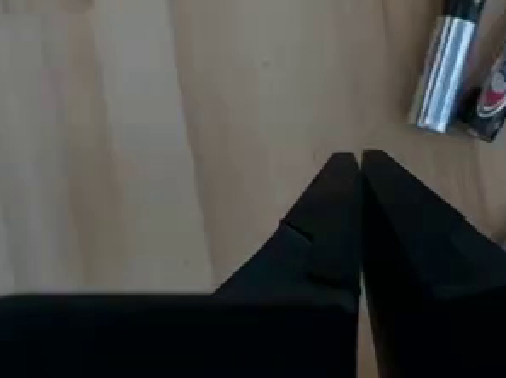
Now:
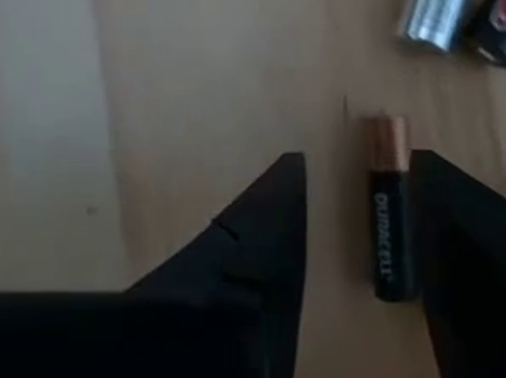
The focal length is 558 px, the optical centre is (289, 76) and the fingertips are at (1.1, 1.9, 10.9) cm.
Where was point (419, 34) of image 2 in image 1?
[425, 122]
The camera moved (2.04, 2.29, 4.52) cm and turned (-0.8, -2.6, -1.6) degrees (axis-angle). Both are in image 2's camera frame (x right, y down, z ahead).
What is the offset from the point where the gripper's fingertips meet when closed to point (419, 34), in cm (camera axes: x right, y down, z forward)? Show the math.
In image 1: (425, 122)
Lens distortion: small
Corrected for the turn = (425, 122) rotated by (0.8, 2.6, 1.6) degrees = (451, 119)
Shift in y = 119 - 34 = 85 px
Pixels from centre = 119 - 76 = 43 px
Depth = (focal length * move down - pixels from centre * move ahead) / shift = (558 * 2.29 - 43 * 4.52) / 85 = (1277.82 - 194.36) / 85 = 1083.46 / 85 = 12.7 cm
Right of the camera = (x - centre x) * depth / focal length = (419 - 289) * 12.7 / 558 = 3.0 cm
Down from the camera = (y - centre y) * depth / focal length = (34 - 76) * 12.7 / 558 = -1.0 cm
From the fingertips = (right, down, depth) - fingertips = (3.0, -1.0, 12.7) - (1.1, 1.9, 10.9) = (1.9, -2.9, 1.8) cm
Between the fingers? no
